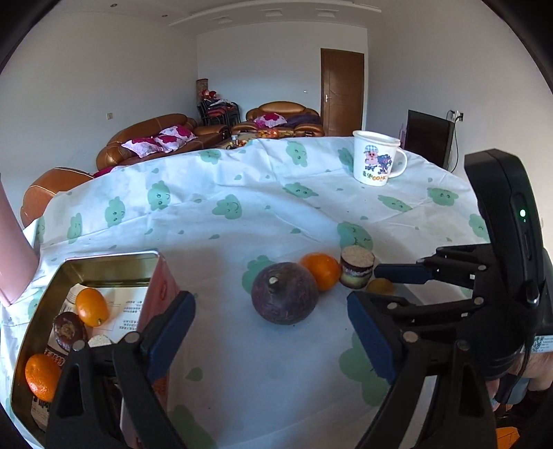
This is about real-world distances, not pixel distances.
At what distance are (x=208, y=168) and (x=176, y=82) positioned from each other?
4.021 m

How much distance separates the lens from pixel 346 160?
429 mm

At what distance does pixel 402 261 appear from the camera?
0.205 metres

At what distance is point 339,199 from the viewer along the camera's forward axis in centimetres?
32.1

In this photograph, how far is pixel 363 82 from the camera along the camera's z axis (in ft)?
10.038

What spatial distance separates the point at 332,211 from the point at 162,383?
0.280 metres

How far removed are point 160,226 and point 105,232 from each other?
115mm

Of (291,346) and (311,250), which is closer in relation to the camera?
(291,346)

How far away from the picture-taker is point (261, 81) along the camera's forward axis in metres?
3.381

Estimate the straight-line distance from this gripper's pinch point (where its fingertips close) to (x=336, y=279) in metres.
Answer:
0.070

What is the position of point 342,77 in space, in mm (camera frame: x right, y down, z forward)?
(1411, -3114, 3097)

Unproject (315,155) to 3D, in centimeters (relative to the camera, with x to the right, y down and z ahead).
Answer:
(9.4, -17.0, 41.6)

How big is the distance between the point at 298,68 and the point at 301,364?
14.878 feet

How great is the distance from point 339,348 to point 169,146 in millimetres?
2713

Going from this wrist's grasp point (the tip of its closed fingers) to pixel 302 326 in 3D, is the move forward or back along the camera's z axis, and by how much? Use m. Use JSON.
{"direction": "forward", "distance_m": 0.026}

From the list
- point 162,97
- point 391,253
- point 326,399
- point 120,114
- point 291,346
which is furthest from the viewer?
point 162,97

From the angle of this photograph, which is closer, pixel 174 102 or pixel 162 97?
pixel 162 97

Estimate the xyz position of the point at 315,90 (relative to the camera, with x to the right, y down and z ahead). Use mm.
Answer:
(876, -2862, 3354)

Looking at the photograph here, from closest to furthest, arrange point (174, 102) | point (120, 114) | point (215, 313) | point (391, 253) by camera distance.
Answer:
point (215, 313) < point (391, 253) < point (120, 114) < point (174, 102)

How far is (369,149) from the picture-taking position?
332 mm

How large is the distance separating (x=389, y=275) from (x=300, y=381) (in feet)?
0.393

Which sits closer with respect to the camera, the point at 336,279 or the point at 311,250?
the point at 336,279

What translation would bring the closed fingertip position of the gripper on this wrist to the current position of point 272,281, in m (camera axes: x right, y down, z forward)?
(0.001, -0.004, 0.013)

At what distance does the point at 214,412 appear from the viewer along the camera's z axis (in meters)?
0.100

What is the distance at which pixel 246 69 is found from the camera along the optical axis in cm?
325.5

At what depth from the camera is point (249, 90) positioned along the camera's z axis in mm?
3518

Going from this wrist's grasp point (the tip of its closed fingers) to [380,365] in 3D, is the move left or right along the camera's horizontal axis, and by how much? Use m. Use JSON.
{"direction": "right", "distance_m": 0.042}
